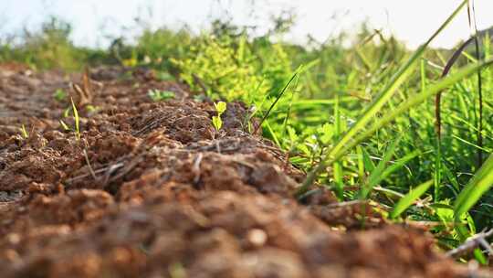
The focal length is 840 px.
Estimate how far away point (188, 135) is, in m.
0.927
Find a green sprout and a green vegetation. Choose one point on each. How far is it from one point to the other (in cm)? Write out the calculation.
Green sprout: at (76, 120), depth: about 96.4 cm
Green vegetation: at (219, 112), depth: about 95.7 cm
Offset in the image plane: about 16.5 cm
Depth offset = 96.4 - 95.7 = 0.7 cm
Straight-line distance = sqrt(offset in the image plane^2 + depth offset^2) = sqrt(16.5^2 + 0.7^2) = 16.5 cm
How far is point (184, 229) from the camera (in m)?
0.618
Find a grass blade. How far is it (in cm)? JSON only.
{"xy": [410, 198], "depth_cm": 75.3}
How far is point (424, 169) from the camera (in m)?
1.119
